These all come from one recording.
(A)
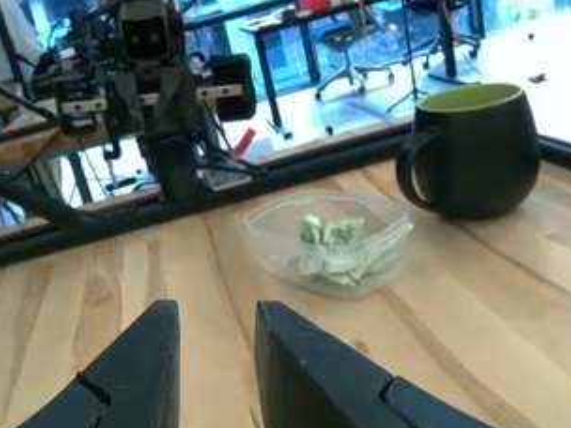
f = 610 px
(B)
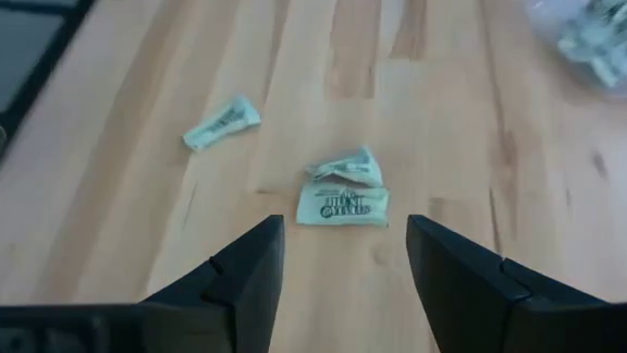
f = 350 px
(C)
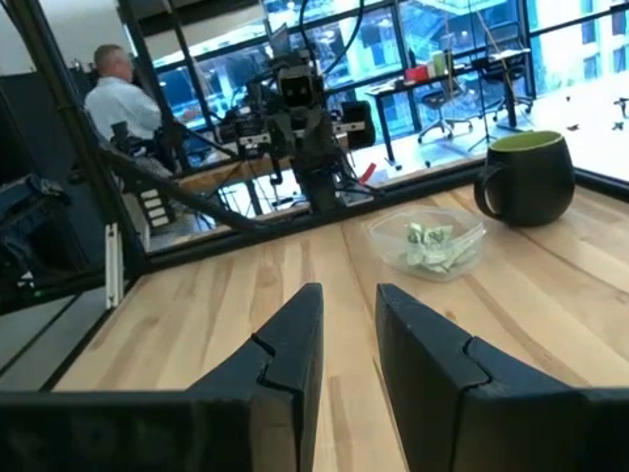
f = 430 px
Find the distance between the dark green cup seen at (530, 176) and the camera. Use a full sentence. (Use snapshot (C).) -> In camera coordinates, the dark green cup seen at (530, 176) has a depth of 19.7 inches.
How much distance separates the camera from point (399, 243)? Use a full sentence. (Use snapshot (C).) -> Point (399, 243) is at a depth of 21.6 inches.
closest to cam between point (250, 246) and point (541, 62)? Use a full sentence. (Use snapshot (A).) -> Of point (250, 246) and point (541, 62), the one in front from the camera's view is point (250, 246).
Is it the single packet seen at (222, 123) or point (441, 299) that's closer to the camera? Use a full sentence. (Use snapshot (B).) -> In the comparison between the single packet seen at (222, 123) and point (441, 299), the closer to the camera is point (441, 299).
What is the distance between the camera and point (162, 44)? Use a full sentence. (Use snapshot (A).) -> The depth of point (162, 44) is 22.1 inches.
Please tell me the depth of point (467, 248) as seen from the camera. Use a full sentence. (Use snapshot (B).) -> Looking through the camera, point (467, 248) is about 3.2 inches away.
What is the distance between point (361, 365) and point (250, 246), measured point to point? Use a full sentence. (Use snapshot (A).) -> The 3D distance between point (361, 365) and point (250, 246) comes to 21.5 inches.
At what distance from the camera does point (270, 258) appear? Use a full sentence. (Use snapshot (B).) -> The camera is separated from point (270, 258) by 3.3 inches.
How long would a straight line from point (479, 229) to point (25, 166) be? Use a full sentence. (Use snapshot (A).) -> The distance from point (479, 229) to point (25, 166) is 55.2 inches.
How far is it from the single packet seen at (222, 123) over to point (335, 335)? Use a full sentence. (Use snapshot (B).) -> Measured in 3D, the distance from the single packet seen at (222, 123) to point (335, 335) is 6.7 inches.
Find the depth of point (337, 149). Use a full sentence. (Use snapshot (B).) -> Looking through the camera, point (337, 149) is about 10.5 inches away.
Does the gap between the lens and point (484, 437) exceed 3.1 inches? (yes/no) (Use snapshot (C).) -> no
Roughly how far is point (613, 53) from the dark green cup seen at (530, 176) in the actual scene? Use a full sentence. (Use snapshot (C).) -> In the real scene, point (613, 53) and the dark green cup seen at (530, 176) are separated by 197.0 inches, point to point.
